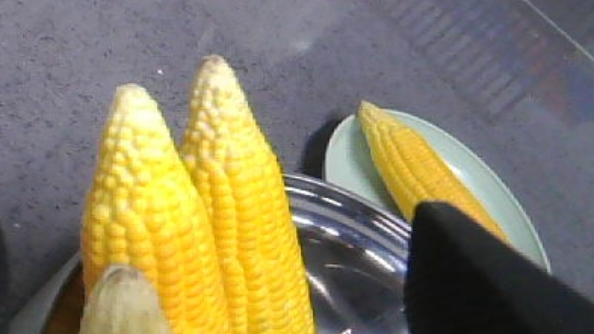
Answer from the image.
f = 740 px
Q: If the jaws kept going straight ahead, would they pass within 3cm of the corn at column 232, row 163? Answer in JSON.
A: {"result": false}
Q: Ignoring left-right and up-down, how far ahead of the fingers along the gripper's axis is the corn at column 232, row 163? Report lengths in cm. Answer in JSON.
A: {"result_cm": 13.2}
